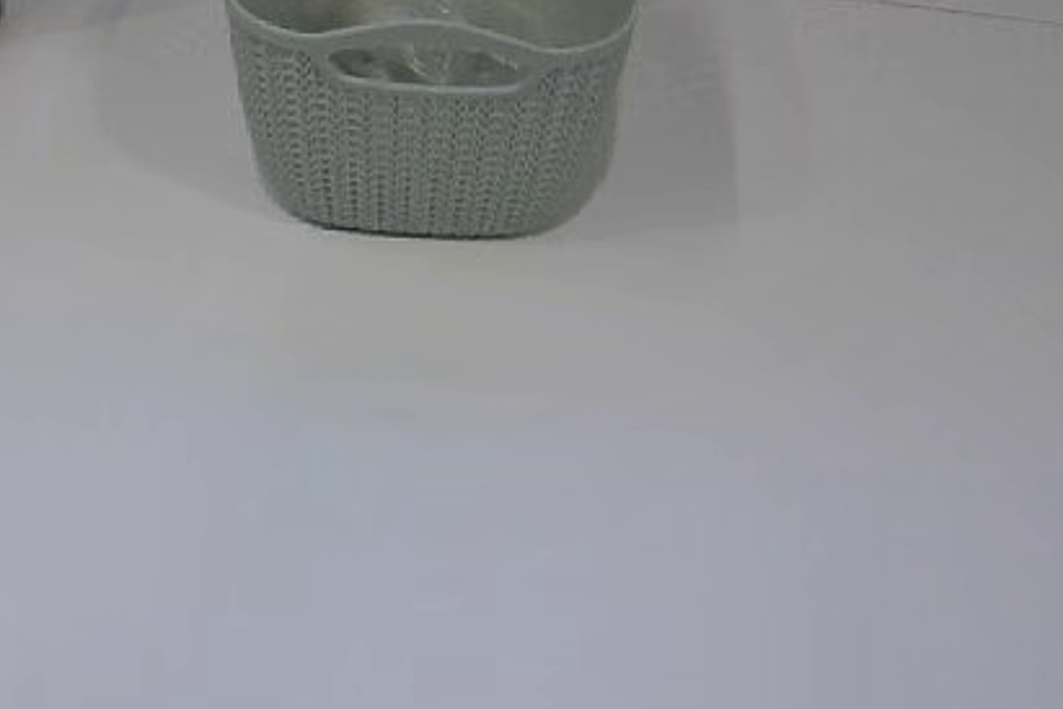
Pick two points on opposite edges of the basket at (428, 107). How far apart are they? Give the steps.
Physical size ≈ 13.8 cm
Opposite edges: (239, 95), (616, 95)
Size in the image = 616 - 239 = 377 px
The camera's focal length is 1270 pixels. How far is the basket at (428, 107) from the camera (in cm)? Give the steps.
Distance = focal length × physical size / size in the image = 1270 × 13.8 / 377 = 46.5 cm
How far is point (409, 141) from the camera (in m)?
0.46
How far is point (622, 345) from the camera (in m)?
0.48
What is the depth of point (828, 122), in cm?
57.3
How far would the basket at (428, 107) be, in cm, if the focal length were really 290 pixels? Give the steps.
Distance = focal length × physical size / size in the image = 290 × 13.8 / 377 = 10.6 cm
